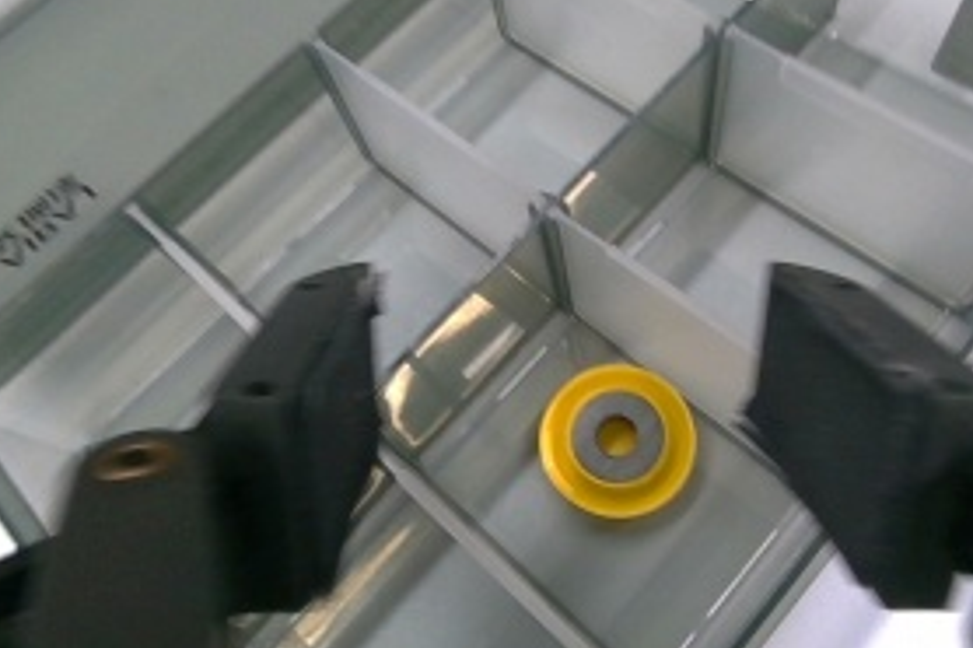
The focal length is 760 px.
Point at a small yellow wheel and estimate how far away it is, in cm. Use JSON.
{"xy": [617, 439], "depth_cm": 14.8}
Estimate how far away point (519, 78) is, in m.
0.193
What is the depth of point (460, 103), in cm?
19.2
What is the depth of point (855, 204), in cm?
14.9
